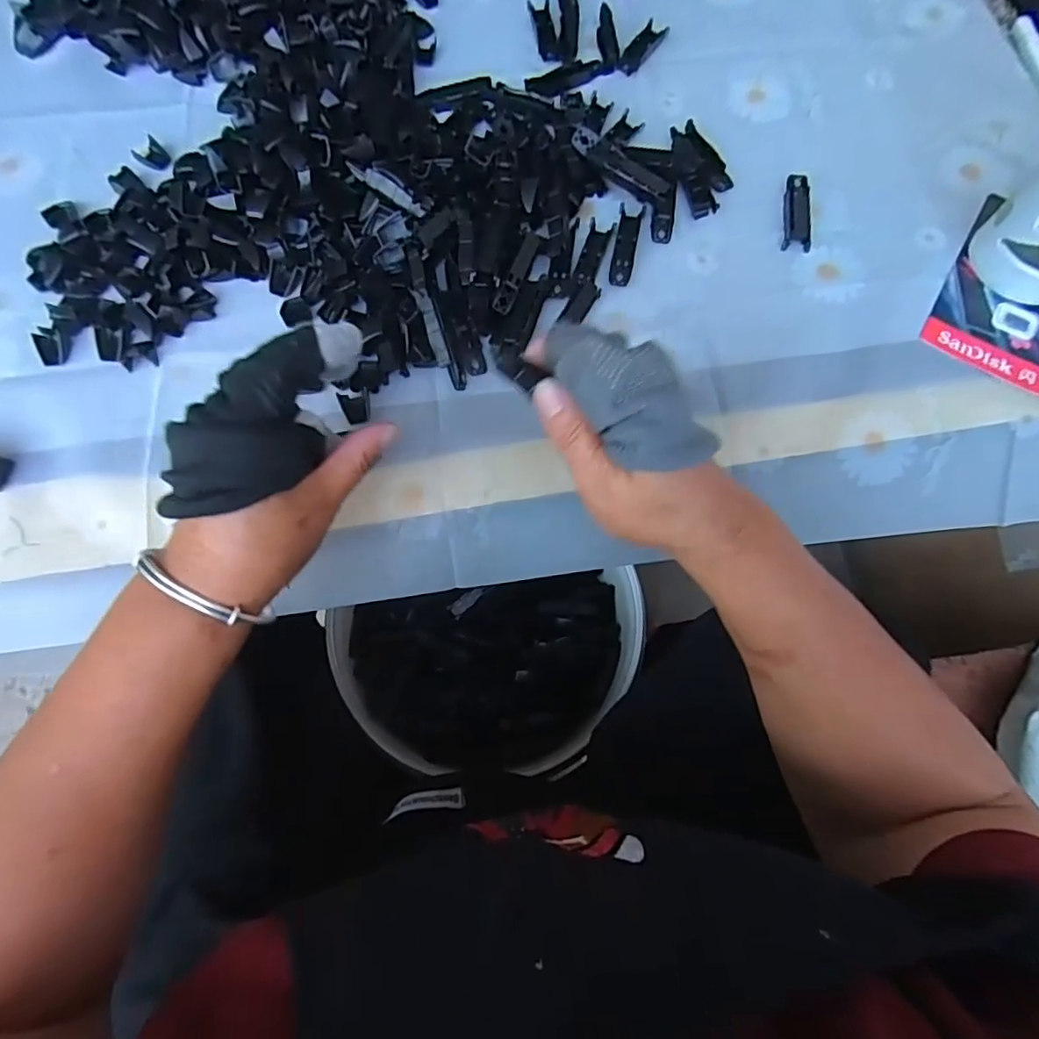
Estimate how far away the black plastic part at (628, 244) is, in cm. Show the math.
Endpoints: (631, 214), (617, 287)
True span: about 5.2 cm
Apparent span = sqrt((631 - 617)^2 + (287 - 214)^2) = 74 px
Focal length: about 580 px
Depth = focal length * true span / apparent span = 580 * 5.2 / 74 = 40.8 cm
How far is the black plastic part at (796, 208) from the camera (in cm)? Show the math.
Endpoints: (806, 175), (803, 251)
True span: about 5.5 cm
Apparent span = sqrt((806 - 803)^2 + (251 - 175)^2) = 76 px
Depth = focal length * true span / apparent span = 580 * 5.5 / 76 = 42.0 cm
